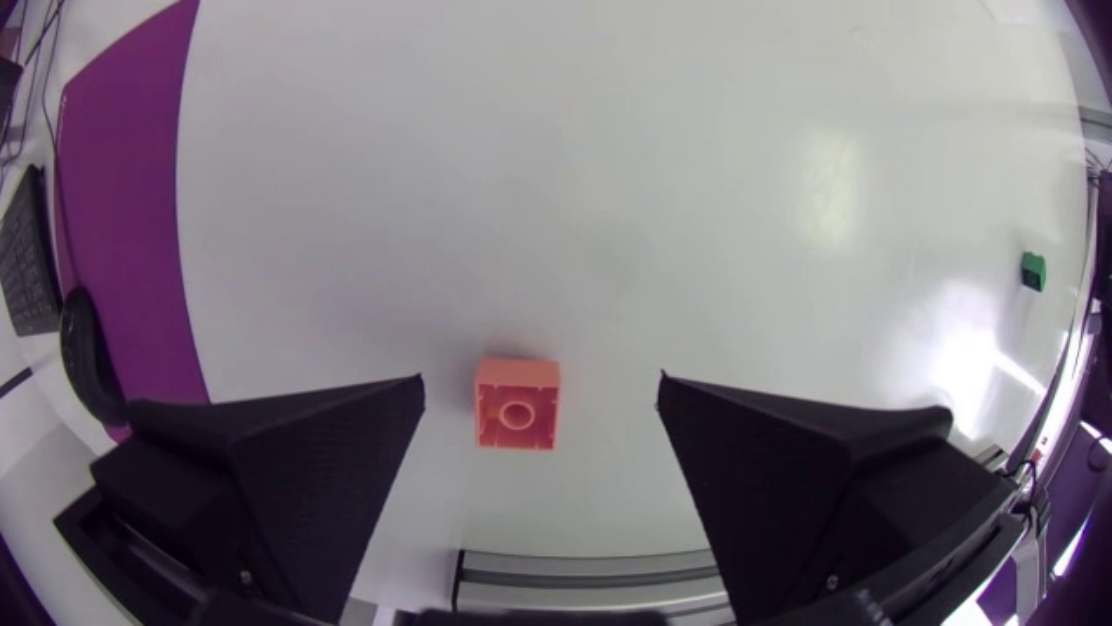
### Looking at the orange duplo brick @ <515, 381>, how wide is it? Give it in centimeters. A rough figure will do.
approximately 3 centimetres

